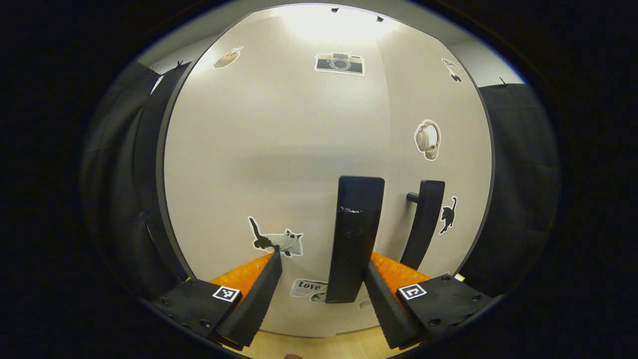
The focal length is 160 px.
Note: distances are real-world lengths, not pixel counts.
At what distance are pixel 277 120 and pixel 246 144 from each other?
40 millimetres

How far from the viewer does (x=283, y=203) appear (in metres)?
0.15

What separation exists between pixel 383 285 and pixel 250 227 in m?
0.14

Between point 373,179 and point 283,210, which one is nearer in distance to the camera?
point 373,179

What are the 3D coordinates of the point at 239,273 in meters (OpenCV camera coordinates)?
(-0.063, 0.083, 0.094)

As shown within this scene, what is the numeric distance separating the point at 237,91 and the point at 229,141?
0.07 metres

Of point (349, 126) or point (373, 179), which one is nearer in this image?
point (373, 179)

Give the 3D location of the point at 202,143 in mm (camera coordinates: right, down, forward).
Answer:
(-128, -46, 136)

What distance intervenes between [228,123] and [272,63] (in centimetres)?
9.6

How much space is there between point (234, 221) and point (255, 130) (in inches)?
4.33

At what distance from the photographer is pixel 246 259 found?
0.512 ft

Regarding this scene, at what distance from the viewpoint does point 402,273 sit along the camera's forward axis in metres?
0.09

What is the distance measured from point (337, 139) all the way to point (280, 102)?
2.81 inches

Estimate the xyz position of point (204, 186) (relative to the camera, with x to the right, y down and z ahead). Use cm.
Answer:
(-12.6, 0.7, 14.2)

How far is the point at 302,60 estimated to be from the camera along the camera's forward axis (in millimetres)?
133

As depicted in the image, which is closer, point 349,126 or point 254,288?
point 254,288

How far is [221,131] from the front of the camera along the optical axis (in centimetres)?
13.7

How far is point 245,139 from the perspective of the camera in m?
0.14

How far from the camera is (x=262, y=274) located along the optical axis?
0.10 meters

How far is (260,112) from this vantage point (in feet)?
0.46

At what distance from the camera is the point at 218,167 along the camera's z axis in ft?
0.46
